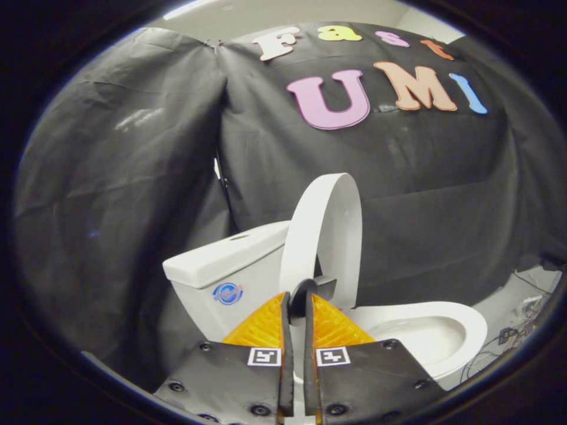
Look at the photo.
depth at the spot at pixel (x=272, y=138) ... 69.0 cm
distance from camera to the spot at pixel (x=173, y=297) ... 39.9 cm
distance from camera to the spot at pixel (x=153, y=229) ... 41.9 cm
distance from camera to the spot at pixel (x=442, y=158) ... 51.5 cm
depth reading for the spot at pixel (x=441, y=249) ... 55.9 cm
